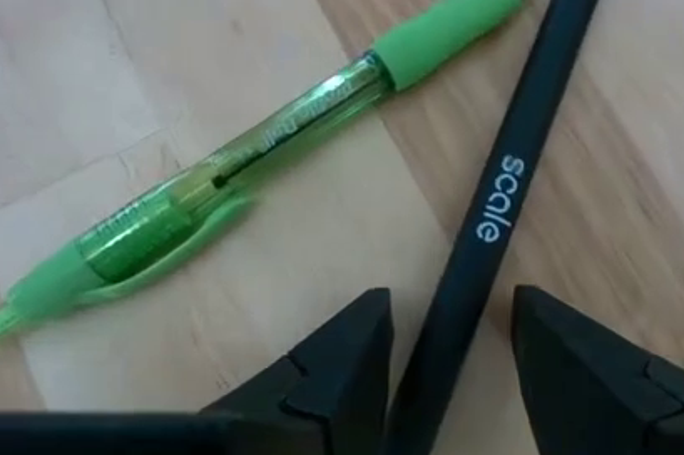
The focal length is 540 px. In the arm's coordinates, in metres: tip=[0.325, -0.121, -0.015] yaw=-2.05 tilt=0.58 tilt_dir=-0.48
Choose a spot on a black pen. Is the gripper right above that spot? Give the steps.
Black pen: at (500, 223)
Spot straight below the gripper: (455, 314)
Error right in the image ≈ 0.008 m
Error up in the image ≈ 0.015 m
Image right, in the arm's axes = (cos(yaw), sin(yaw)) = (cos(-2.05), sin(-2.05)) = (-0.461, -0.887)
Image up, in the arm's axes = (-sin(yaw), cos(yaw)) = (0.887, -0.461)
Move = error right · image right + error up · image up = 0.008 · (-0.461, -0.887) + 0.015 · (0.887, -0.461) = (0.010, -0.014) m
Goal = tip + move = (0.325, -0.121) + (0.010, -0.014) = (0.335, -0.135) m
Distance to move = √(0.010² + (-0.014)²) = 0.017 m
Lined up (within 0.02 m)? 0.017 < 0.02, so yes
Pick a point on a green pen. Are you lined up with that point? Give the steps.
Green pen: at (260, 139)
Spot straight below the gripper: (455, 314)
Error right in the image ≈ -0.039 m
Error up in the image ≈ 0.033 m
Image right, in the arm's axes = (cos(yaw), sin(yaw)) = (cos(-2.05), sin(-2.05)) = (-0.461, -0.887)
Image up, in the arm's axes = (-sin(yaw), cos(yaw)) = (0.887, -0.461)
Move = error right · image right + error up · image up = -0.039 · (-0.461, -0.887) + 0.033 · (0.887, -0.461) = (0.047, 0.019) m
Goal = tip + move = (0.325, -0.121) + (0.047, 0.019) = (0.372, -0.102) m
Distance to move = √(0.047² + 0.019²) = 0.051 m
Lined up (within 0.02 m)? 0.051 ≥ 0.02, so no
